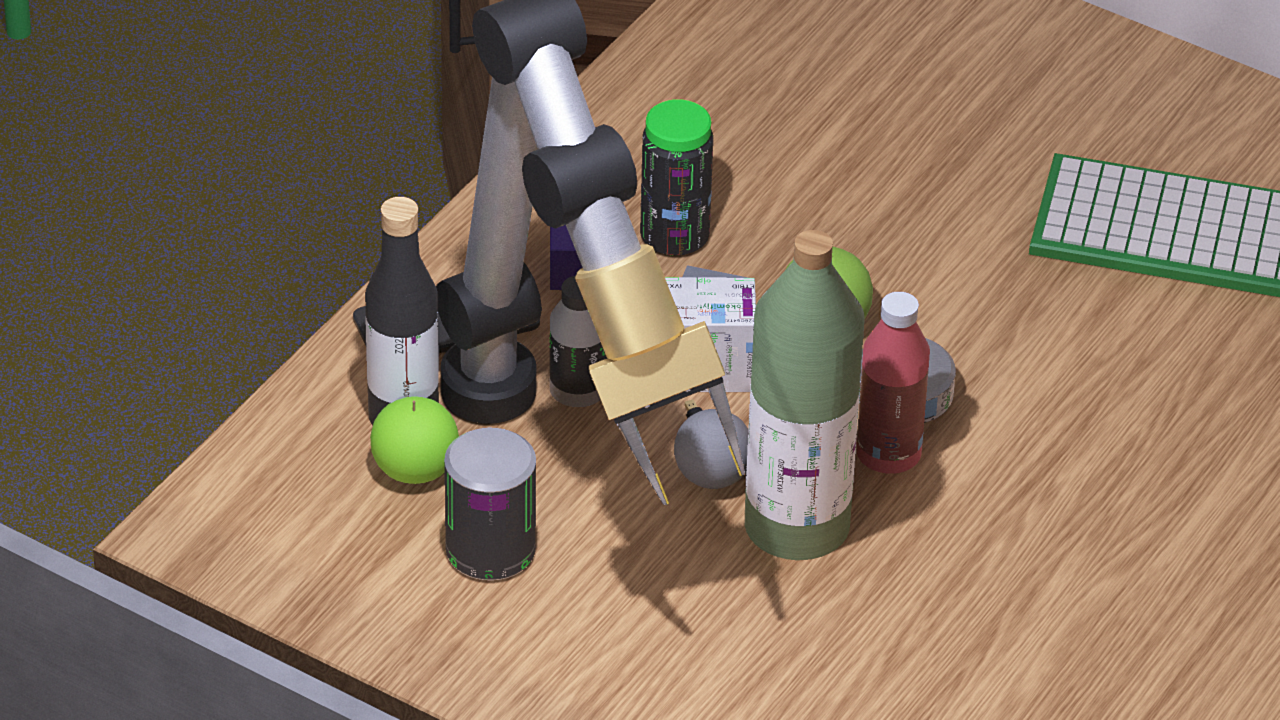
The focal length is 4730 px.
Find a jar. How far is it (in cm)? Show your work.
Position in the image: (676, 177)
Endpoints: (674, 255), (679, 99)
Apparent size = √((679 − 674)² + (255 − 99)²) = 156 px
Actual size ≈ 14.3 cm
Distance from the camera = focal length × actual size / apparent size = 4730 × 14.3 / 156 = 433.6 cm
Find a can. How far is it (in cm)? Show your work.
Position in the image: (490, 503)
Endpoints: (490, 428), (490, 579)
Apparent size = 579 − 428 = 151 px
Actual size ≈ 12.5 cm
Distance from the camera = focal length × actual size / apparent size = 4730 × 12.5 / 151 = 391.6 cm
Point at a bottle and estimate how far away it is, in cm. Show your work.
Position in the image: (804, 407)
Endpoints: (750, 391), (858, 398)
Apparent size = √((858 − 750)² + (398 − 391)²) = 108 px
Actual size ≈ 8.7 cm
Distance from the camera = focal length × actual size / apparent size = 4730 × 8.7 / 108 = 381.0 cm
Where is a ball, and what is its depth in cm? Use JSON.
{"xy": [709, 450], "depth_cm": 391.4}
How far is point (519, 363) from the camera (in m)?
4.017
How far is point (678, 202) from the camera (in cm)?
412.3
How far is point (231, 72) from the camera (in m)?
5.324
